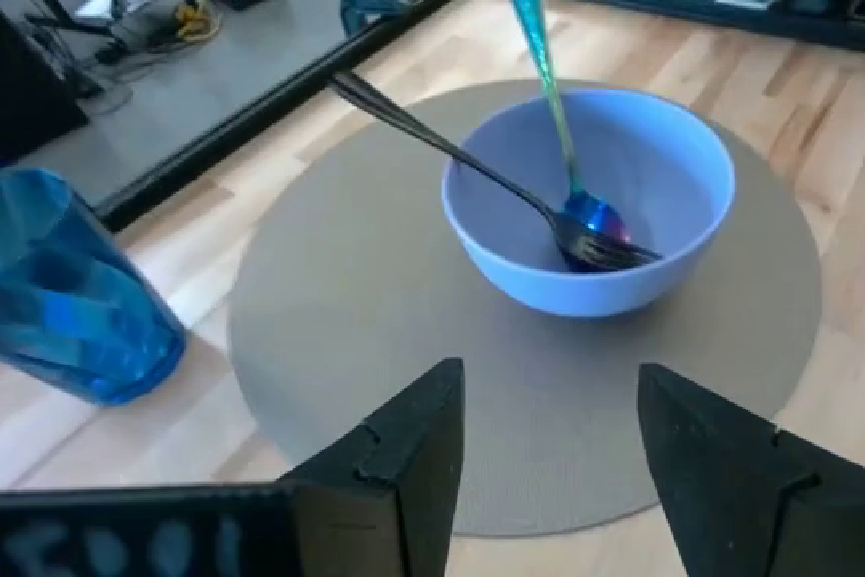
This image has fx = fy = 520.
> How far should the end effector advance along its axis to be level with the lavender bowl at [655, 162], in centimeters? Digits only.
21.5
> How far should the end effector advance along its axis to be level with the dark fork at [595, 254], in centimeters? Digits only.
17.9
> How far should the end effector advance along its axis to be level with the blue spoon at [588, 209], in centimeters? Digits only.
20.5
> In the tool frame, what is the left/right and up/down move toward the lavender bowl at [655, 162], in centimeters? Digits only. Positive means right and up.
[7.5, 2.3]
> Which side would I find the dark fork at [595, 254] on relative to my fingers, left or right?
right
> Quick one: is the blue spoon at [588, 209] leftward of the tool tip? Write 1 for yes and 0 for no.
0
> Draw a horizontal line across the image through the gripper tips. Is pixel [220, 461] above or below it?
below
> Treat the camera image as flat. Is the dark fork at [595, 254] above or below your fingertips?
above
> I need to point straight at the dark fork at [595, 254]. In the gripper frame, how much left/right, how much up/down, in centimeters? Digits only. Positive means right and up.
[3.6, -2.2]
